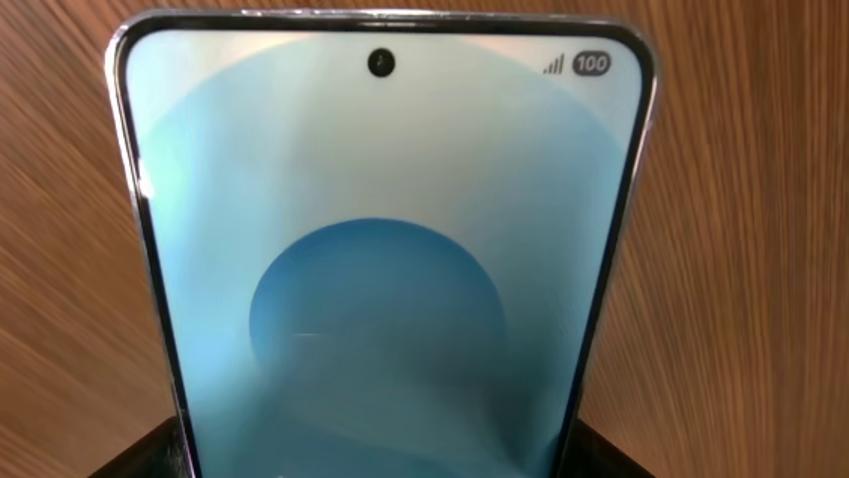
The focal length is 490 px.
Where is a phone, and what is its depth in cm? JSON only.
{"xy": [380, 157], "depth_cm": 6.7}
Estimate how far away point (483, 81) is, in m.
0.062
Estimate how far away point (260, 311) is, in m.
0.077
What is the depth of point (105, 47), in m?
0.113
